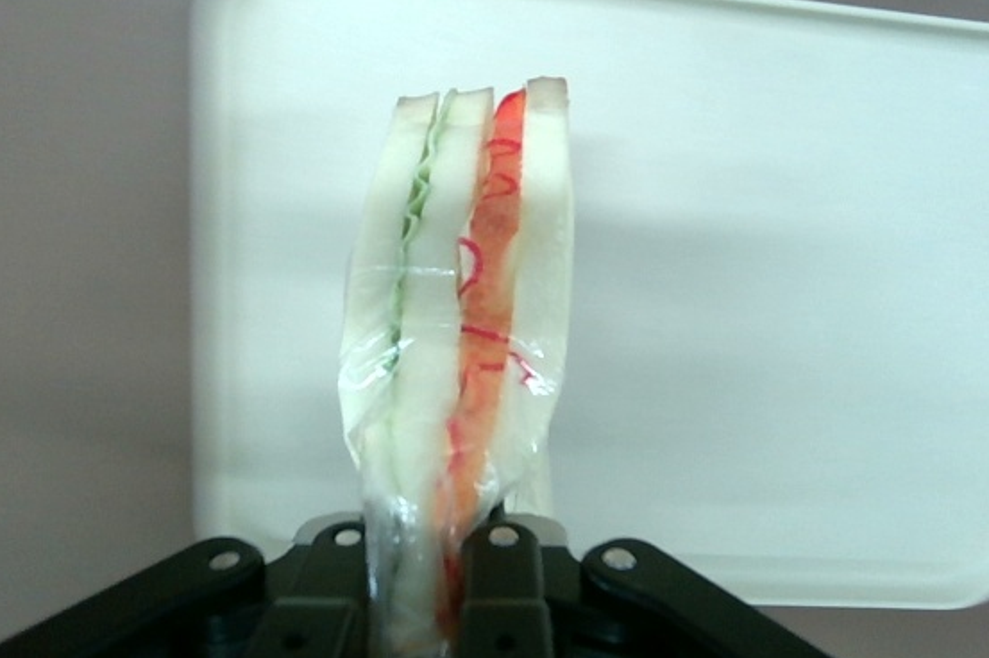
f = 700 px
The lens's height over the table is 10.8 in.
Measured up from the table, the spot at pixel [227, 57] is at 0.0 in.
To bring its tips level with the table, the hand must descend 5.0 in.
